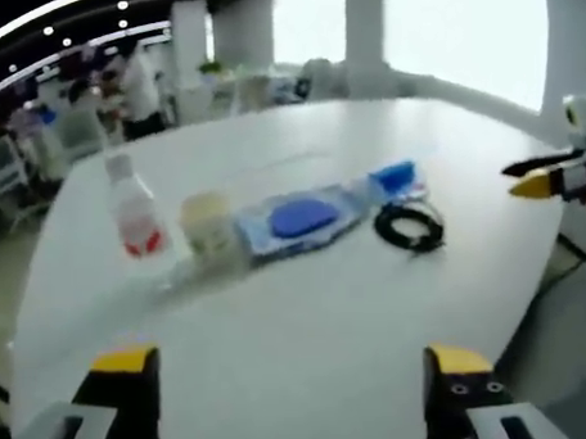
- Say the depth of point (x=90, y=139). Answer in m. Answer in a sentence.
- The estimated depth of point (x=90, y=139) from the camera is 1.716 m.
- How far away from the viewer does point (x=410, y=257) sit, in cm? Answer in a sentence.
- The estimated depth of point (x=410, y=257) from the camera is 34.4 cm.
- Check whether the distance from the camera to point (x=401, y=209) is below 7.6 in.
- No.
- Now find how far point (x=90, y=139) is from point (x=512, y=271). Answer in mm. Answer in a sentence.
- In the real scene, point (x=512, y=271) and point (x=90, y=139) are separated by 2538 mm, point to point.
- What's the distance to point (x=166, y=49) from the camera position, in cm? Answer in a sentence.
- The camera is separated from point (x=166, y=49) by 439.5 cm.
